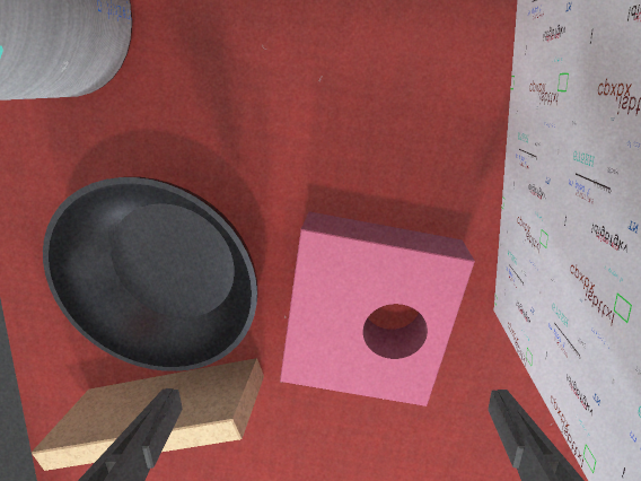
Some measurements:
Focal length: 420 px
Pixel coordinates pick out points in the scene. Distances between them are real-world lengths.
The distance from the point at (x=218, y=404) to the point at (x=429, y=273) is 0.129m.
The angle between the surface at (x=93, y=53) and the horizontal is 90°.
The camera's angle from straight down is 21°.
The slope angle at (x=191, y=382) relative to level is 90°.
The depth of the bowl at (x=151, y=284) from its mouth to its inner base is 0.025m.
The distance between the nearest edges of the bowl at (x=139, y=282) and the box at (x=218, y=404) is 0.019m.
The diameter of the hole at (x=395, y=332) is 0.032m.
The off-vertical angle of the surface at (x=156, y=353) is 22°.
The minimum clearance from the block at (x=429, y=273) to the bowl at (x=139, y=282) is 0.016m.
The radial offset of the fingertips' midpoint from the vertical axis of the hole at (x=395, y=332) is 0.033m.
